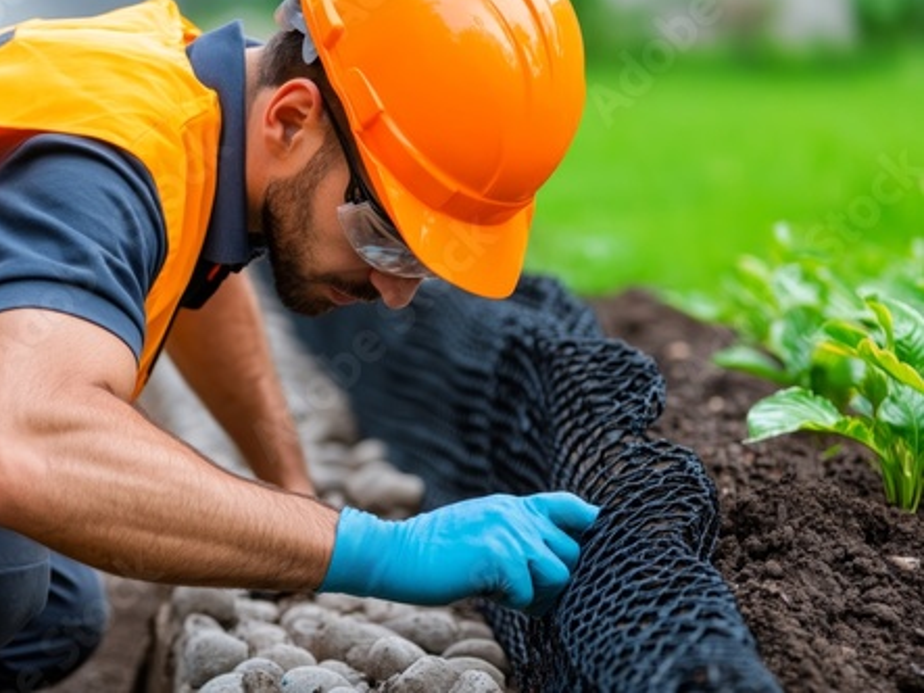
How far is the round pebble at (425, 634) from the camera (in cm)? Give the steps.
Endpoints: (387, 618), (442, 651)
True size ≈ 13.1 cm
Size in pixels = √((442 − 387)² + (651 − 618)²) = 64 px
Focal length ≈ 1510 px
Depth = focal length × true size / size in pixels = 1510 × 13.1 / 64 = 309.1 cm
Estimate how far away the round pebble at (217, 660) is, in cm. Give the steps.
Endpoints: (181, 677), (246, 644)
True size ≈ 14.4 cm
Size in pixels = √((246 − 181)² + (677 − 644)²) = 73 px
Depth = focal length × true size / size in pixels = 1510 × 14.4 / 73 = 297.9 cm
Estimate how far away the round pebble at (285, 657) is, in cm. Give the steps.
Endpoints: (265, 648), (314, 665)
True size ≈ 10.1 cm
Size in pixels = √((314 − 265)² + (665 − 648)²) = 52 px
Depth = focal length × true size / size in pixels = 1510 × 10.1 / 52 = 293.3 cm
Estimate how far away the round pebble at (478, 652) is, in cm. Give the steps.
Endpoints: (443, 652), (507, 666)
True size ≈ 12.8 cm
Size in pixels = √((507 − 443)² + (666 − 652)²) = 66 px
Depth = focal length × true size / size in pixels = 1510 × 12.8 / 66 = 292.8 cm
